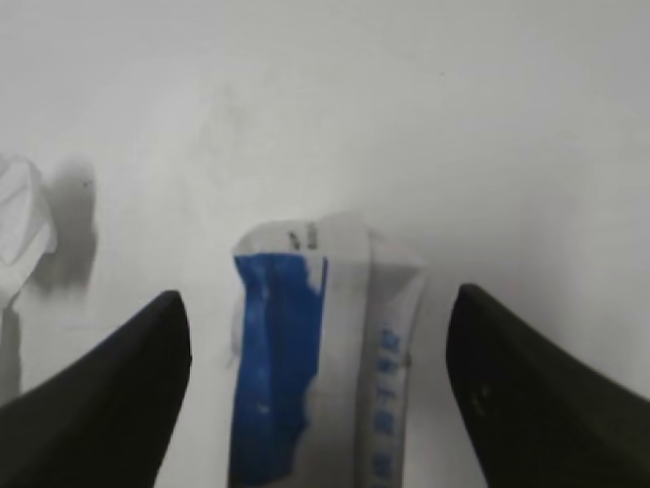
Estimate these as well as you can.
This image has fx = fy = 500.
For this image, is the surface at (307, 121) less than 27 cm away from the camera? yes
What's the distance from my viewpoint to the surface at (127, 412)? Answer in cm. Maybe 8.6 cm.
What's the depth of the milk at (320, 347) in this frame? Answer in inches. Its depth is about 3.2 in.
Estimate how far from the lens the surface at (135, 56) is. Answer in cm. 17.8 cm, roughly.
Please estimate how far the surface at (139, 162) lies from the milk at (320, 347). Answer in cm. Around 12.5 cm, point to point.
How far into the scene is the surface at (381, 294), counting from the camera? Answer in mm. It's about 84 mm away.
